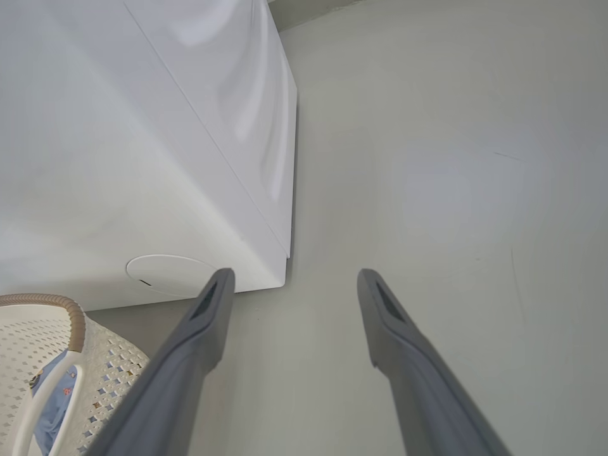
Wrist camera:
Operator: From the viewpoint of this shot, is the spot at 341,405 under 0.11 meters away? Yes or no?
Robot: No
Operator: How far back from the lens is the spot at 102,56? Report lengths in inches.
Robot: 6 inches
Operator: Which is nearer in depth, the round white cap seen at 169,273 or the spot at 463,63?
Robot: The round white cap seen at 169,273
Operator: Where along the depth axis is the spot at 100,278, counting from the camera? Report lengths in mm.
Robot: 333 millimeters
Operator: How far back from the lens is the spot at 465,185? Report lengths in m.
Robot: 0.37 meters
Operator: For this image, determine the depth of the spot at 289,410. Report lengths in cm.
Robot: 29 centimeters
